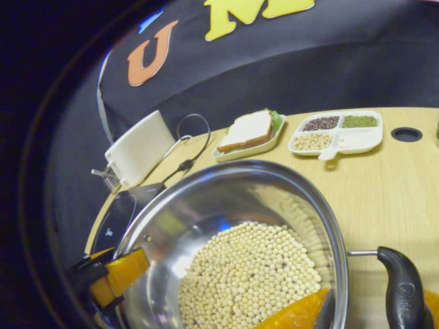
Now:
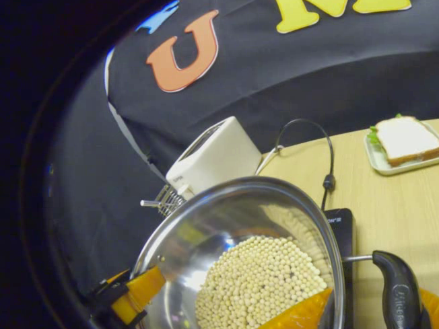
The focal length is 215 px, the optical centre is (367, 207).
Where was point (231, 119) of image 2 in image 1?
[155, 113]
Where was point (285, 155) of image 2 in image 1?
[188, 143]
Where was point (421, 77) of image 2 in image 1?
[312, 72]
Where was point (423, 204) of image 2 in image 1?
hidden
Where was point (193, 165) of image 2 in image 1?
[120, 148]
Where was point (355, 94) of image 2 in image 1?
[254, 91]
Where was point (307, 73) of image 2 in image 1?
[219, 74]
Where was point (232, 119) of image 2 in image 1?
[156, 113]
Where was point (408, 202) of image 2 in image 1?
hidden
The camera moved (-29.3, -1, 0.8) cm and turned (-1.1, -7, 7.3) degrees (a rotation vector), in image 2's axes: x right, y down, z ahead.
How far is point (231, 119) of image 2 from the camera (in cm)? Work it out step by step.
Same point in image 1: (155, 113)
Lens distortion: too large to triangulate
Depth by eye: about 38.5 cm
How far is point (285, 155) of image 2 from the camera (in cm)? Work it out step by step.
Same point in image 1: (188, 143)
Lens distortion: too large to triangulate
Depth by eye: about 50.4 cm
